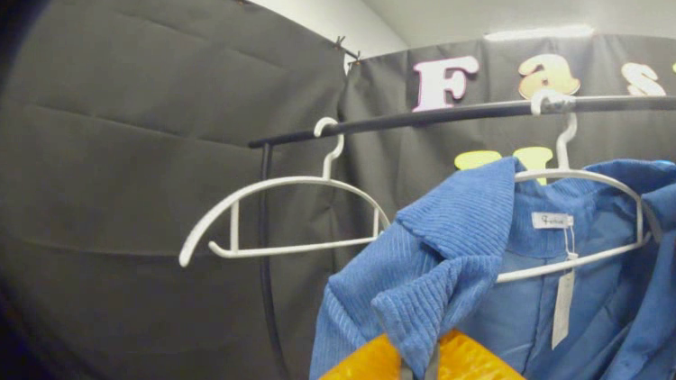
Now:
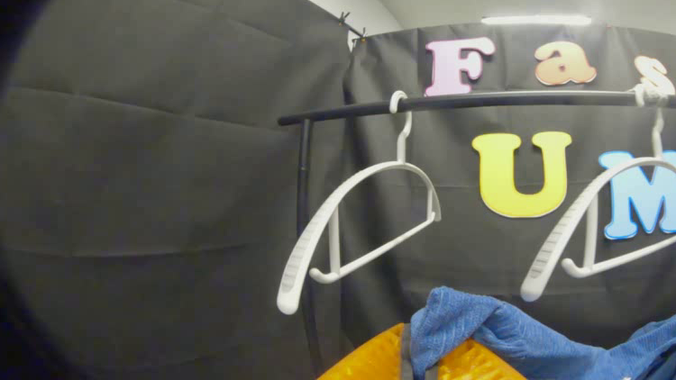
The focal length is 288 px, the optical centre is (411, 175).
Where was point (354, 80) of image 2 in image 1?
[347, 103]
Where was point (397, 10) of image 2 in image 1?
[402, 31]
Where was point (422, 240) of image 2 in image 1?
hidden
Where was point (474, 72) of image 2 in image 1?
[458, 91]
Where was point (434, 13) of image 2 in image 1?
[436, 33]
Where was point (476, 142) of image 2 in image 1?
[458, 160]
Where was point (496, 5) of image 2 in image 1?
[495, 21]
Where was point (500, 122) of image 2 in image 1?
[481, 139]
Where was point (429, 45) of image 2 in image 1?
[417, 66]
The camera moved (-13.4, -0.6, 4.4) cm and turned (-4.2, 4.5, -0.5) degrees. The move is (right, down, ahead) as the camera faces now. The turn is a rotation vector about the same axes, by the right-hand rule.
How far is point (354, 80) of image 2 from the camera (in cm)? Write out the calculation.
Match in image 1: (347, 103)
Lens distortion: too large to triangulate
Depth ≈ 110.8 cm
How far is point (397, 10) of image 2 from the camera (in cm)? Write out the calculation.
Match in image 1: (402, 31)
Lens distortion: too large to triangulate
Depth ≈ 233.0 cm
